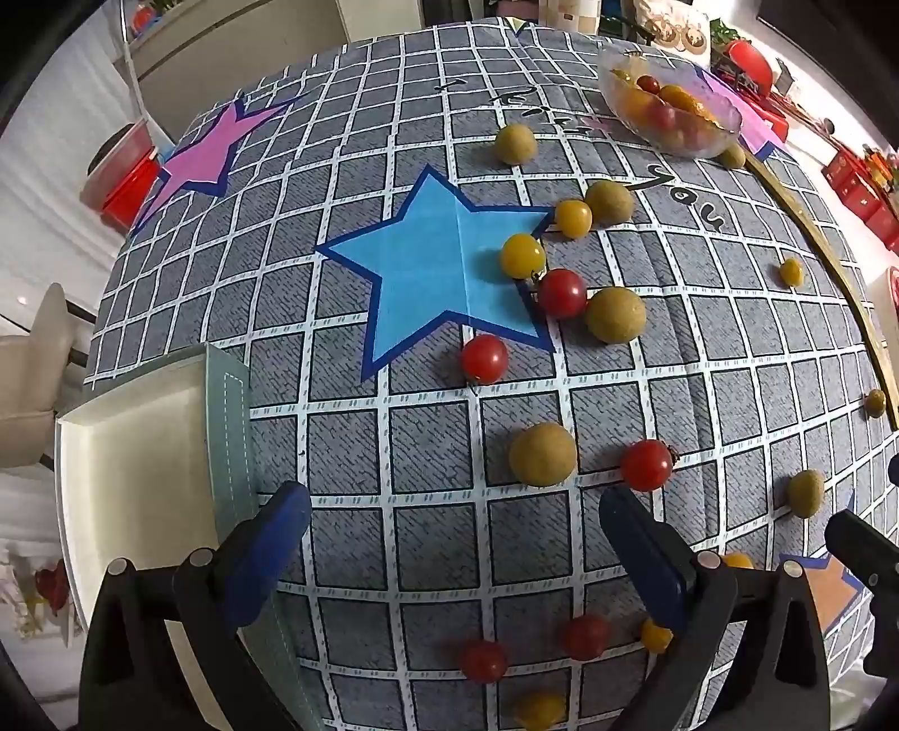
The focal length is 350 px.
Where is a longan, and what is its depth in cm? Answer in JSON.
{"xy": [542, 454], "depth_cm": 12.0}
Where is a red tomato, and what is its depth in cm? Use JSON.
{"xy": [645, 465], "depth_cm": 11.8}
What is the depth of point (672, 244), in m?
0.159
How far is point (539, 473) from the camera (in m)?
0.121
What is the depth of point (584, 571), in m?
0.123
